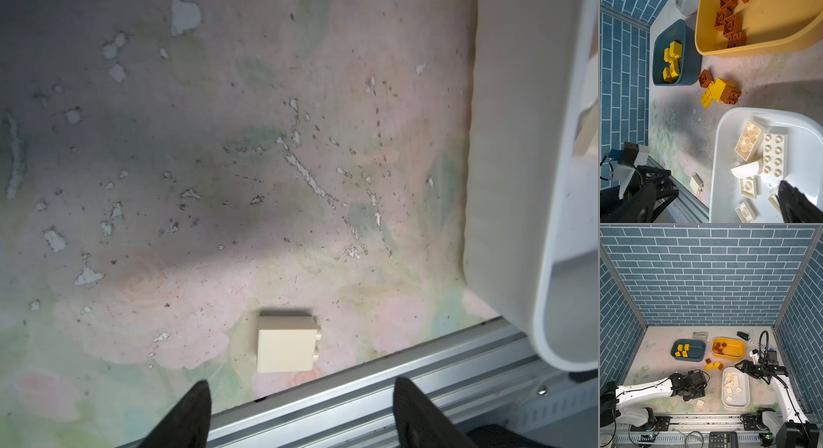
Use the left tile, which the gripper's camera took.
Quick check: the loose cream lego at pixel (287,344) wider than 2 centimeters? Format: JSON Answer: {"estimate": true}
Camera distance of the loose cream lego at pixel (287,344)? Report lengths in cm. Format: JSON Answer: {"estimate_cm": 16.5}
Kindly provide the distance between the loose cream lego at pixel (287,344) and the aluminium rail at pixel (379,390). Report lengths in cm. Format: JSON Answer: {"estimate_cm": 10.1}
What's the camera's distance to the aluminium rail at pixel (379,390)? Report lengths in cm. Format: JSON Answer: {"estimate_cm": 21.0}
